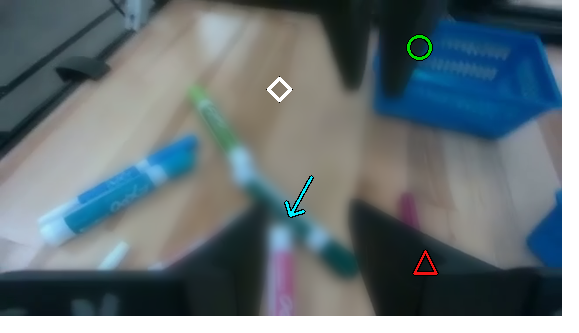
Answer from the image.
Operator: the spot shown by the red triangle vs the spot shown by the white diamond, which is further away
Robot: the spot shown by the white diamond
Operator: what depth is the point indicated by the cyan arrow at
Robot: 21.1 centimetres
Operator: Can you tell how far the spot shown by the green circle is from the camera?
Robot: 14.2 centimetres
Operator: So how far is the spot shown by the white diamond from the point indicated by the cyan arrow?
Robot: 16.3 centimetres
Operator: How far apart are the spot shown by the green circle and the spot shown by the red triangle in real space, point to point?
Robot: 11.9 centimetres
